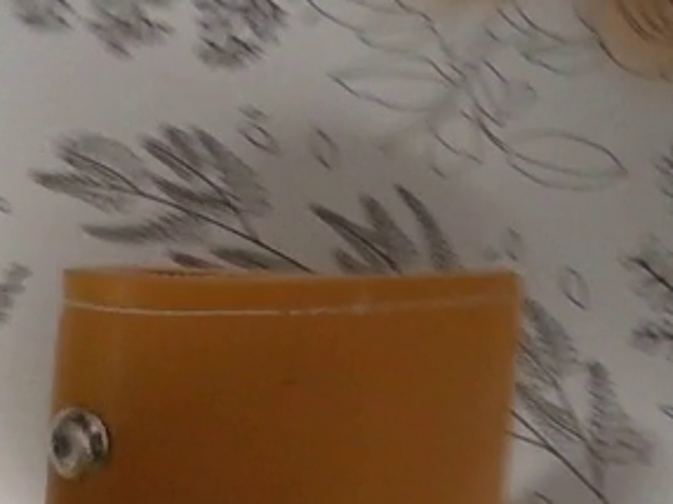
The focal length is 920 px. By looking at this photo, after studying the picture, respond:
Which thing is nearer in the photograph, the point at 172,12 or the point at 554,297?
the point at 172,12

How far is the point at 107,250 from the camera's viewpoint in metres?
0.132

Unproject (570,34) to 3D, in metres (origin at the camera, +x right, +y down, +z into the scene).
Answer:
(0.036, -0.034, 0.152)

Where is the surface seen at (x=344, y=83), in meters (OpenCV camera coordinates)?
(0.001, -0.025, 0.141)

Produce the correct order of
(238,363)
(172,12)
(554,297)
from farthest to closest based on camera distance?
1. (554,297)
2. (172,12)
3. (238,363)

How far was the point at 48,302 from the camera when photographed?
0.427ft

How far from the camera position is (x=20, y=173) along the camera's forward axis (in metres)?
0.128

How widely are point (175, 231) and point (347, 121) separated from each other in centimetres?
3.1

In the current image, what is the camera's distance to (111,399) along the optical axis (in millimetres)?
94

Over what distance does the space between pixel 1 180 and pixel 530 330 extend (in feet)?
0.284

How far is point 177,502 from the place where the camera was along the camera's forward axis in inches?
3.79

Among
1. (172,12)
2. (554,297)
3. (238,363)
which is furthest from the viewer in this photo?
(554,297)

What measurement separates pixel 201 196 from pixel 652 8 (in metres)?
0.078

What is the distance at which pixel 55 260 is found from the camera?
13.0cm

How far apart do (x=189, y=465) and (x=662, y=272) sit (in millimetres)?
96

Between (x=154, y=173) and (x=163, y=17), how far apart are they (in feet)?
0.073

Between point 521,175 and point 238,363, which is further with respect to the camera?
point 521,175

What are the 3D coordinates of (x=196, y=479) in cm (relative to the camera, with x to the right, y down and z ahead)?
(-1.5, 2.5, 9.7)

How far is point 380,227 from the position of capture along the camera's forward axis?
145 millimetres

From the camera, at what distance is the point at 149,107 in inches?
5.23

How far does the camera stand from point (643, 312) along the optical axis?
0.160 meters

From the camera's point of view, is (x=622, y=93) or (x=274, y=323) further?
(x=622, y=93)

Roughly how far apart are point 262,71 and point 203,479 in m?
0.065
